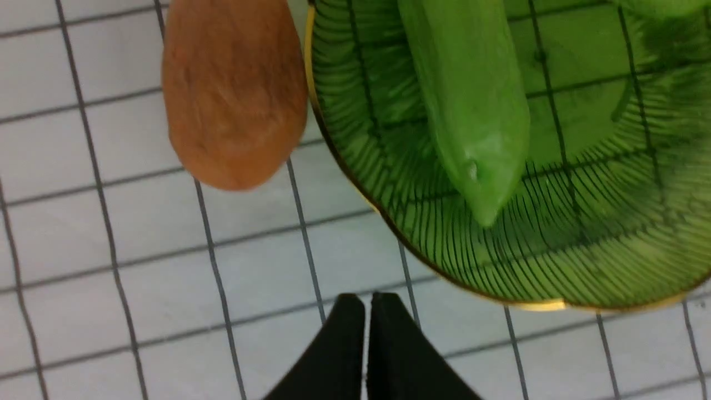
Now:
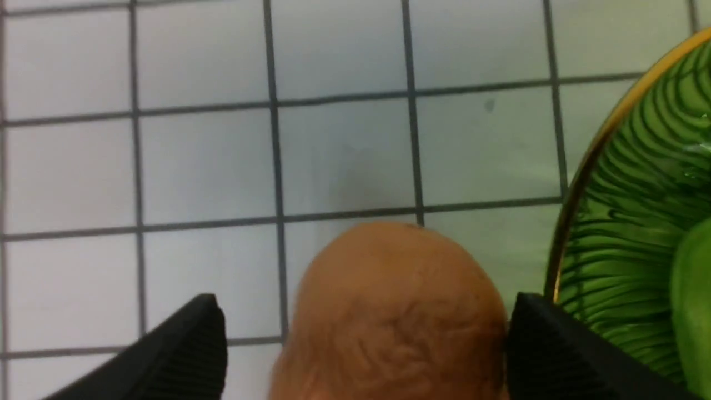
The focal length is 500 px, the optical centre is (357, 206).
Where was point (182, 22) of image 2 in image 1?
out of view
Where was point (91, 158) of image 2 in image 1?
out of view
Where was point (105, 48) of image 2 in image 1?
out of view
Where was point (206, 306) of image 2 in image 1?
on the gripper
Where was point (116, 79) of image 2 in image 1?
out of view
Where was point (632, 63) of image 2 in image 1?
out of view
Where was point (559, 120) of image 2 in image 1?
out of view
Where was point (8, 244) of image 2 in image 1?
out of view
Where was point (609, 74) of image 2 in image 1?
out of view
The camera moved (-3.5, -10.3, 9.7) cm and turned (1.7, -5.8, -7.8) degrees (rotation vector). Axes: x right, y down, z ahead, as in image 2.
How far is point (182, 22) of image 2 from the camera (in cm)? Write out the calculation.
Same point in image 1: out of view, so can't triangulate
Depth: about 17.8 cm
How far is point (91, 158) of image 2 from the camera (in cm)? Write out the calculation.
Same point in image 1: out of view, so can't triangulate
Depth: about 17.5 cm
